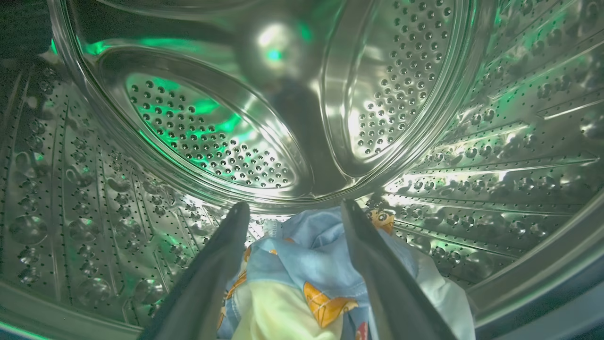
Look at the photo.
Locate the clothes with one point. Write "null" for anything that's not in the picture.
(302, 255)
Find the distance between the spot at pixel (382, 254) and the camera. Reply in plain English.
The spot at pixel (382, 254) appears at a camera distance of 0.072 m.
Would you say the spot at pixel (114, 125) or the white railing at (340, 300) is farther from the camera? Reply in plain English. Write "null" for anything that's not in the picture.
null
